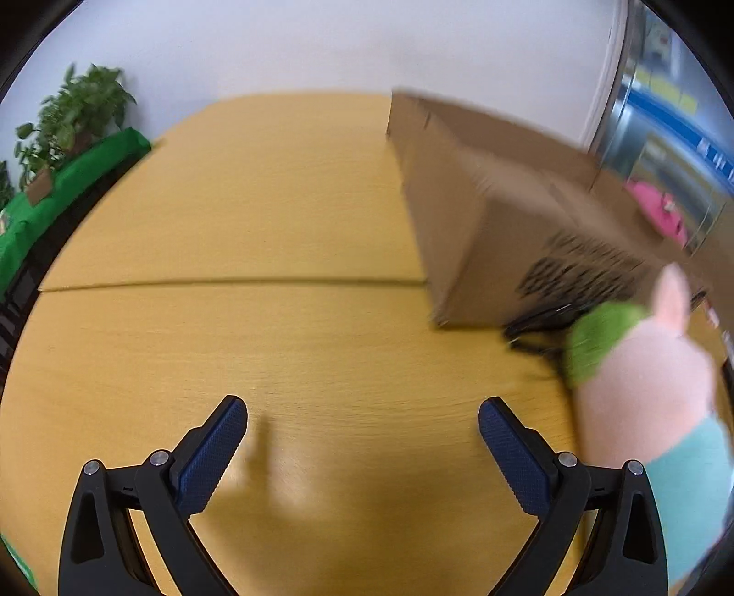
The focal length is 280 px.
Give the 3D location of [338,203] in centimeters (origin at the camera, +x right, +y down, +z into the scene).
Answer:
(-1.9, -8.8, 20.7)

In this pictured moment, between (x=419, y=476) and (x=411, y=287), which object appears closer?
(x=419, y=476)

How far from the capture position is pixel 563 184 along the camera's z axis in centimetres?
33.1

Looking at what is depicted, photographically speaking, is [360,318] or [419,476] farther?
[360,318]

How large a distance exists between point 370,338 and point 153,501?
0.115 m

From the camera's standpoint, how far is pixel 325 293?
0.152m

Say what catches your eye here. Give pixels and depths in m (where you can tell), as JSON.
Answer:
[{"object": "black cable", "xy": [537, 326]}, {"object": "bare wooden table", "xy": [230, 229], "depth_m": 0.178}, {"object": "cardboard box", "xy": [482, 202]}]

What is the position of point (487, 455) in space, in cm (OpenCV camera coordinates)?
(5.7, 6.3, 10.7)

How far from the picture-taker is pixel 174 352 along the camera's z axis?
0.120 m

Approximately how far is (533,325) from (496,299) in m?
0.038

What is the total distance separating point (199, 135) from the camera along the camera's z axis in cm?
32.6

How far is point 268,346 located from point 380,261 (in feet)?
0.278

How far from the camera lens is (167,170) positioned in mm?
246

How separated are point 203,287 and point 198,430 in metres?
0.096

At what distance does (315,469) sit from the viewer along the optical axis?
9.9 centimetres

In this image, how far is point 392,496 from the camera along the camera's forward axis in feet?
0.312

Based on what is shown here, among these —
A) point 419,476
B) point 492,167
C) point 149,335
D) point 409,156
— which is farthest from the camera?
point 492,167

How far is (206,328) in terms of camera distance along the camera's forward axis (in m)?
0.131
